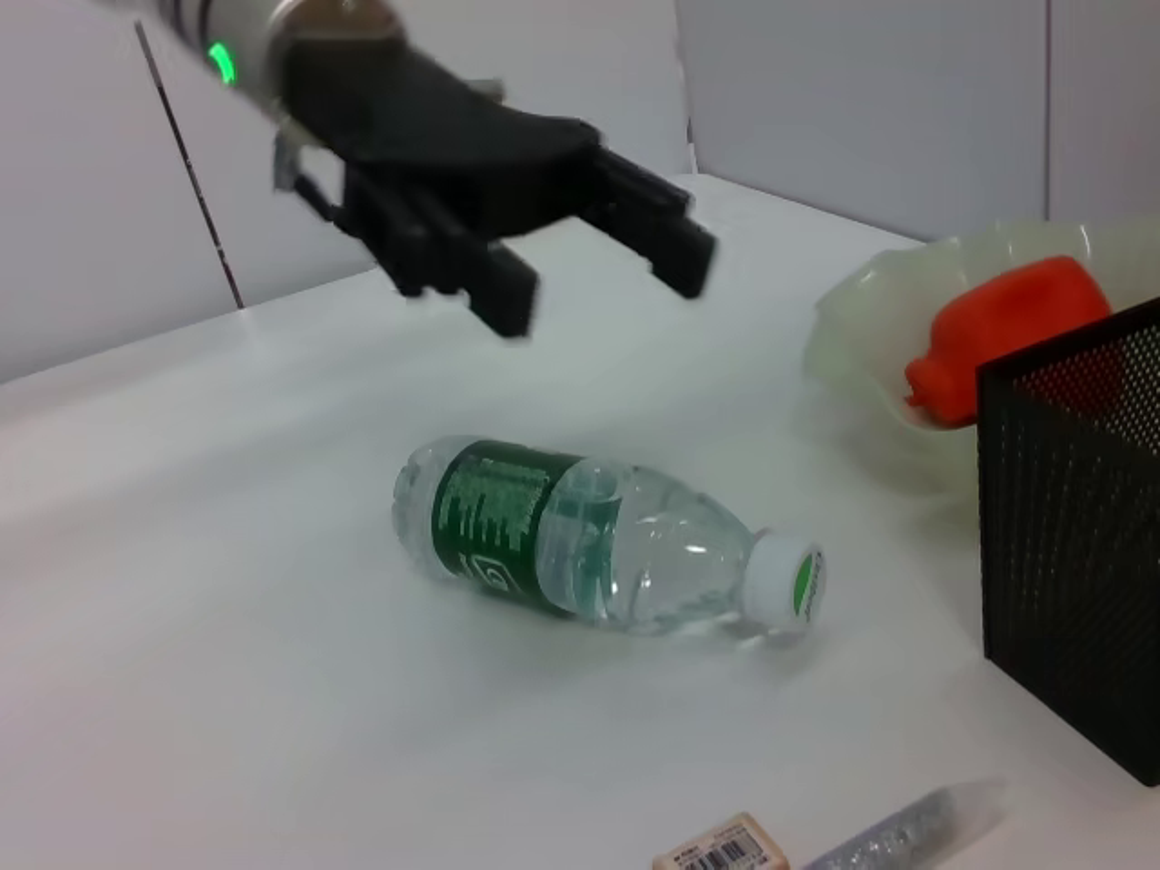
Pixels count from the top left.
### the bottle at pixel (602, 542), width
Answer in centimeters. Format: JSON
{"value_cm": 6.1}

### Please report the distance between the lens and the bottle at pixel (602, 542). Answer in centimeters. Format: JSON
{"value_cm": 39.6}

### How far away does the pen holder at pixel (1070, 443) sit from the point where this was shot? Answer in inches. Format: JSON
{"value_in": 11.5}

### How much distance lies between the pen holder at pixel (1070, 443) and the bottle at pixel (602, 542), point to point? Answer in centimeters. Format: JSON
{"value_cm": 16.5}

